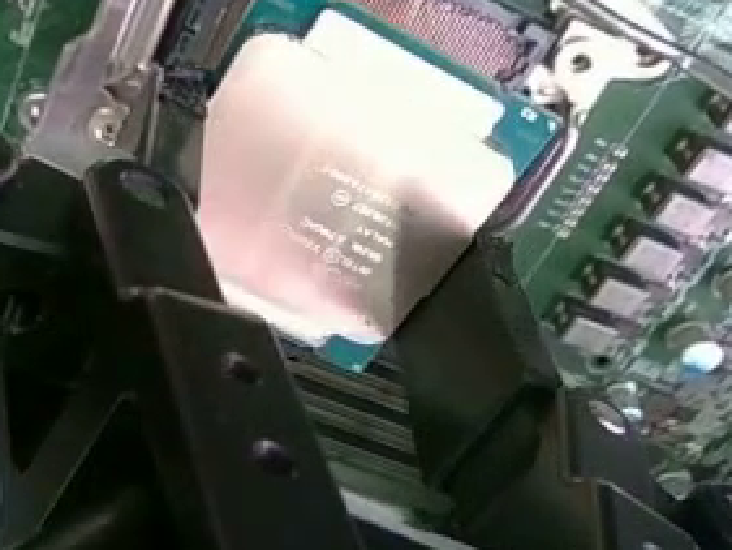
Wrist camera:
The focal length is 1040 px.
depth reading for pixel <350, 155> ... 5.8 inches
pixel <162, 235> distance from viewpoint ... 4.2 inches
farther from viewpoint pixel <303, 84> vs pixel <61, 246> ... pixel <303, 84>
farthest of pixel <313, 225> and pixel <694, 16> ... pixel <694, 16>
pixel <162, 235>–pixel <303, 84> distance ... 1.7 inches
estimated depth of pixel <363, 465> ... 9.4 inches
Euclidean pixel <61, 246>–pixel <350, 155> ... 2.1 inches
